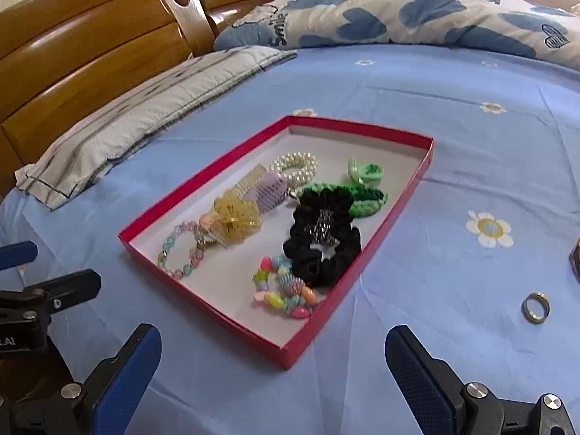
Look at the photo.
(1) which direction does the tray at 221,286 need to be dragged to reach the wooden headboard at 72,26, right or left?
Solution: left
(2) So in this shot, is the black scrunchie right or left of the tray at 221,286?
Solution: right
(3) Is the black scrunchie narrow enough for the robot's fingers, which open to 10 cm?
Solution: Yes.
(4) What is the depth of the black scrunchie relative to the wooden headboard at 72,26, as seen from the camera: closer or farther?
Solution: closer
